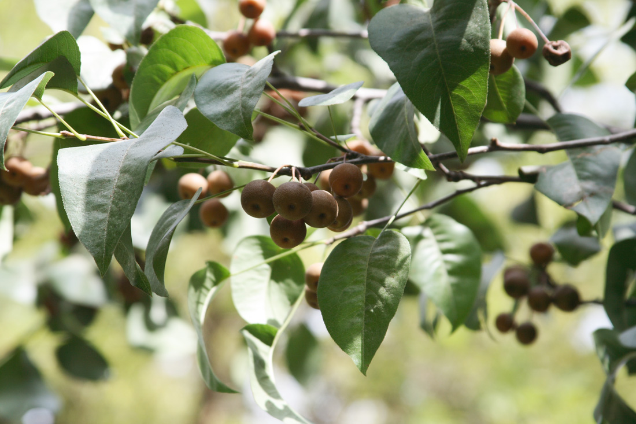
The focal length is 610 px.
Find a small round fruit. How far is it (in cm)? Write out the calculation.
Pixel: (322, 209)
Opposite edges: (317, 227), (326, 191)
Apparent size = sqrt((326 - 317)^2 + (227 - 191)^2) = 37 px
Actual size ≈ 1.3 cm
Depth = focal length * actual size / apparent size = 610 * 1.3 / 37 = 21.4 cm
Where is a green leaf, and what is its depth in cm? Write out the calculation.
Pixel: (110, 184)
Opposite edges: (77, 238), (169, 106)
Apparent size = sqrt((169 - 77)^2 + (238 - 106)^2) = 161 px
Actual size ≈ 4.2 cm
Depth = focal length * actual size / apparent size = 610 * 4.2 / 161 = 15.9 cm
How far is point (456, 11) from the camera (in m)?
0.196
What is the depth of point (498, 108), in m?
0.241
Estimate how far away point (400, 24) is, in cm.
20.2
